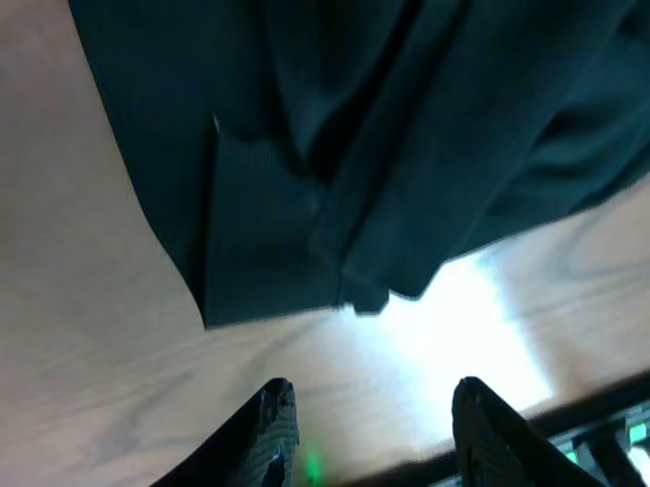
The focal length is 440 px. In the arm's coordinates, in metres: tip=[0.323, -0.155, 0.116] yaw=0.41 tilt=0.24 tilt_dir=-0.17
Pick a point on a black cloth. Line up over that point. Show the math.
Black cloth: at (355, 135)
Where the gripper would land: (318, 165)
Gap right in the picture ≈ 0.012 m
Gap up in the picture ≈ 0.024 m
Picture right, in the arm's axes = (cos(yaw), sin(yaw)) = (cos(0.41), sin(0.41)) = (0.917, 0.399)
Picture up, in the arm's axes = (-sin(yaw), cos(yaw)) = (-0.399, 0.917)
Move = gap right × picture right + gap up × picture up = 0.012 × (0.917, 0.399) + 0.024 × (-0.399, 0.917) = (0.001, 0.027) m
Goal = tip + move = (0.323, -0.155) + (0.001, 0.027) = (0.324, -0.128) m
Length of the move = √(0.001² + 0.027²) = 0.027 m
Lined up to begin with (within 0.02 m)? 0.027 ≥ 0.02, so no
